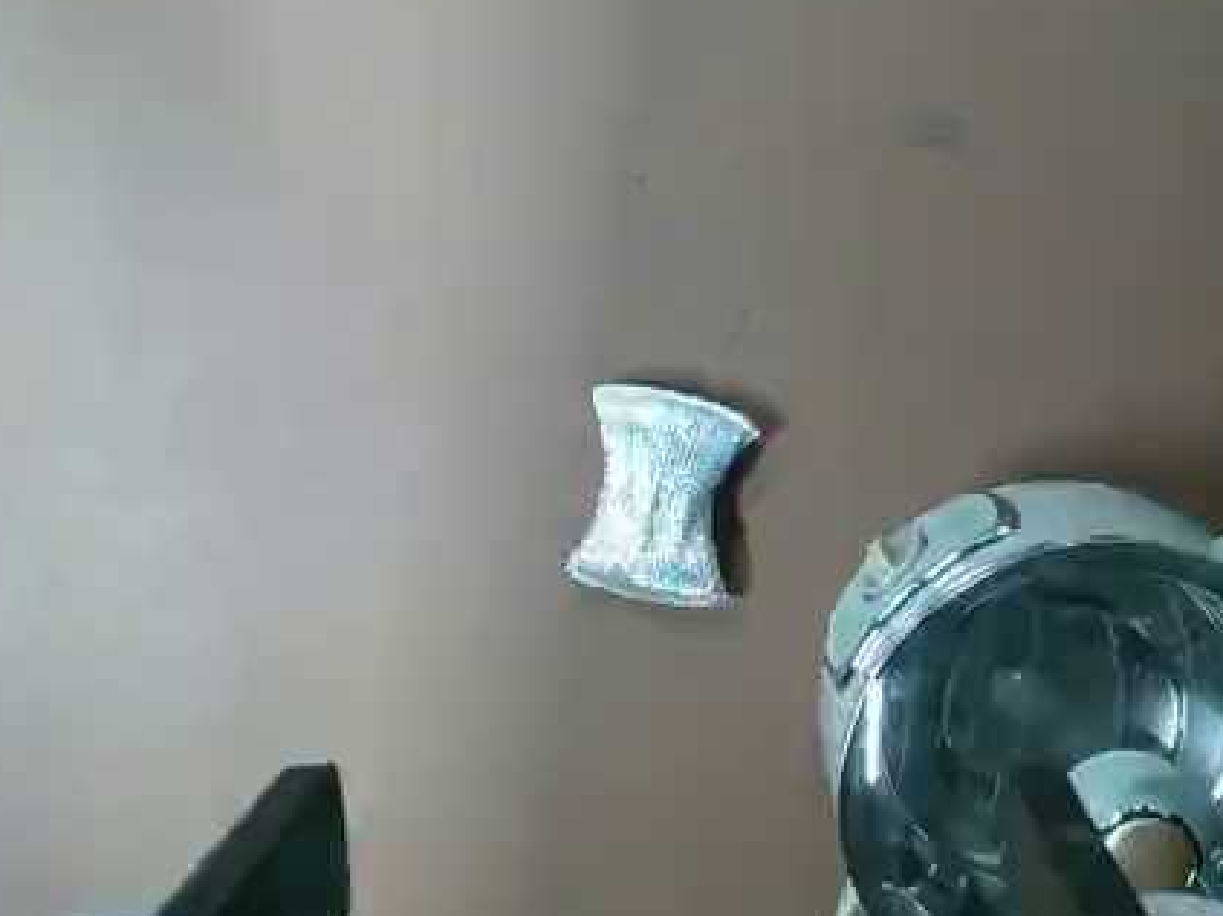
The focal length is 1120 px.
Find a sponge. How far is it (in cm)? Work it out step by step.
Pixel: (657, 495)
Edge pixels: (640, 598), (681, 392)
Apparent size = sqrt((681 - 640)^2 + (598 - 392)^2) = 210 px
Actual size ≈ 12.0 cm
Depth = focal length * actual size / apparent size = 1120 * 12.0 / 210 = 64.0 cm
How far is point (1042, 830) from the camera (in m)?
0.119
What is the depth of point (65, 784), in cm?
66.7
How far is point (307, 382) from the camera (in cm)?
63.8
